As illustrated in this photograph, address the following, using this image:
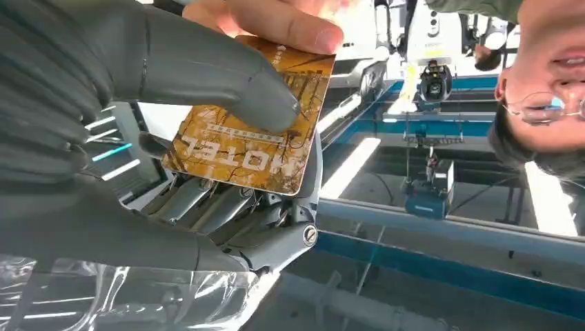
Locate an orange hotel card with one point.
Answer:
[251, 134]

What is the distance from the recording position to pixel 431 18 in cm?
160.1

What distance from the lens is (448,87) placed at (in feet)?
5.96

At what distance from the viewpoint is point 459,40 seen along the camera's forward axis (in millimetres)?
1594
